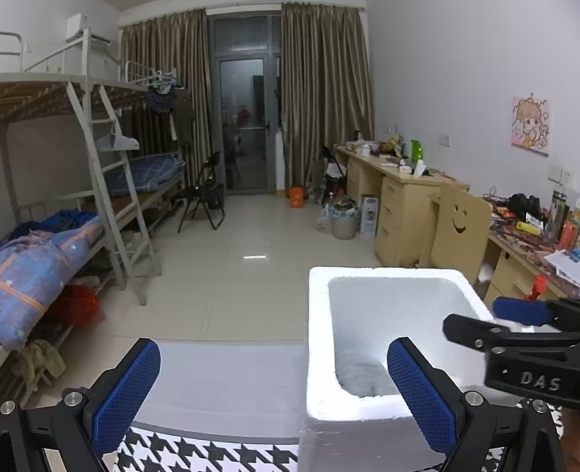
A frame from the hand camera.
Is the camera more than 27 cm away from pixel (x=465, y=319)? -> no
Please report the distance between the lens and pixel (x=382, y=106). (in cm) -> 300.0 cm
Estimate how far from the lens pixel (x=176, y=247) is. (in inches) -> 92.8 in
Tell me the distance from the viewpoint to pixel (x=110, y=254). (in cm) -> 158.3 cm
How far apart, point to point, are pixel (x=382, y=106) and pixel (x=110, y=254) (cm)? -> 324.4 cm
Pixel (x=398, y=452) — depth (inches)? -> 6.0 in
